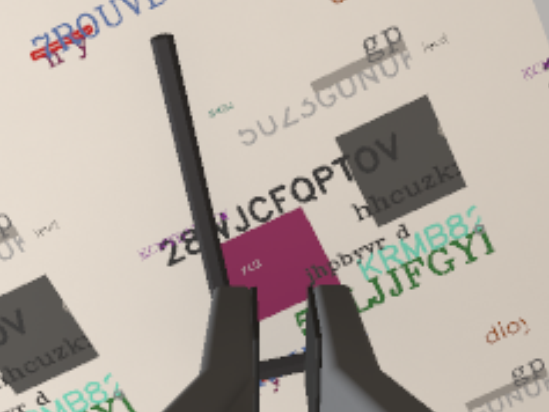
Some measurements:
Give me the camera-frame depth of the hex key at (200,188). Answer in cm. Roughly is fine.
18
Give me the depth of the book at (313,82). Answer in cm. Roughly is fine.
17
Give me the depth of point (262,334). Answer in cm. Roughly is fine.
20
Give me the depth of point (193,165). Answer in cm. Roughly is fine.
18
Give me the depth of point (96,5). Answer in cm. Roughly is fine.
16
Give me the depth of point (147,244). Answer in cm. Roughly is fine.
19
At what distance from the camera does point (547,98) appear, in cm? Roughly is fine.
18
